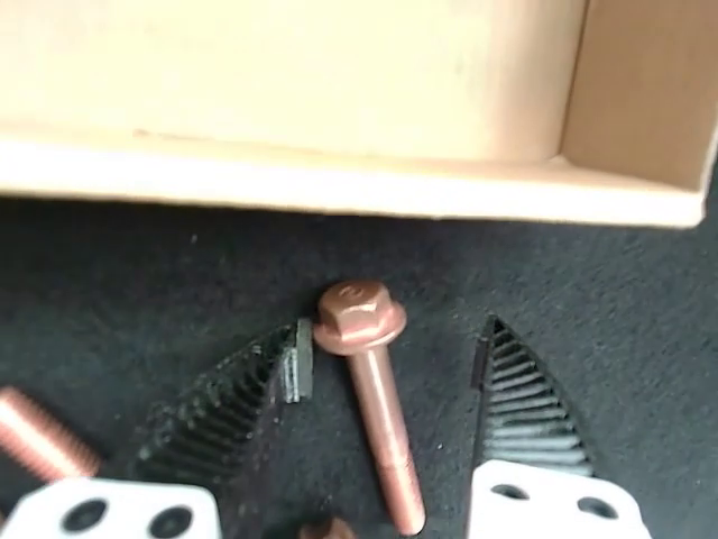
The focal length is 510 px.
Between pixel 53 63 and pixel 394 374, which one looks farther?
pixel 394 374

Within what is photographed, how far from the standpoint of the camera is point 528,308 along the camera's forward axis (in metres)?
0.146

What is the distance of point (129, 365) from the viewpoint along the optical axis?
124mm

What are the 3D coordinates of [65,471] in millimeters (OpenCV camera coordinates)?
(-68, 49, 122)

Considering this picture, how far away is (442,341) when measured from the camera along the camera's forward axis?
0.143 meters

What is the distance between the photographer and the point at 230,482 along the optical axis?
8.6 centimetres

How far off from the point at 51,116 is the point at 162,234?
0.105 feet

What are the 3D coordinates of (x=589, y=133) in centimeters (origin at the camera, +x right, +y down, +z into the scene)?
(5.7, -3.1, 12.3)

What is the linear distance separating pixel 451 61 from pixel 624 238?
0.073 m

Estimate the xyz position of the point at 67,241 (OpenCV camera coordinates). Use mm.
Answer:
(-62, -5, 113)

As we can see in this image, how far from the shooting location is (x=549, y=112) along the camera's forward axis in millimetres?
130

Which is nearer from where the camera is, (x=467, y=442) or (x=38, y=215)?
(x=38, y=215)

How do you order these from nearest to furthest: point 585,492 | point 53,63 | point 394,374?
point 585,492
point 53,63
point 394,374

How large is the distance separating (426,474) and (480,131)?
0.101 meters

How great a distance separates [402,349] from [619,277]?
6.8 centimetres

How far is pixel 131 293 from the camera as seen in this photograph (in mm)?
119

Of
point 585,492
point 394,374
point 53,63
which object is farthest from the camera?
point 394,374

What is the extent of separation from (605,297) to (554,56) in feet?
0.230

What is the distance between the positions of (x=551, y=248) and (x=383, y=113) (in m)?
0.061

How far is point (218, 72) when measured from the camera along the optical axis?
4.34 inches

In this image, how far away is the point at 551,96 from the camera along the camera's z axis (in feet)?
0.423

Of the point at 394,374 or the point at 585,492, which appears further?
the point at 394,374

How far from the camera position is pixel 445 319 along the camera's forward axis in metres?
0.141
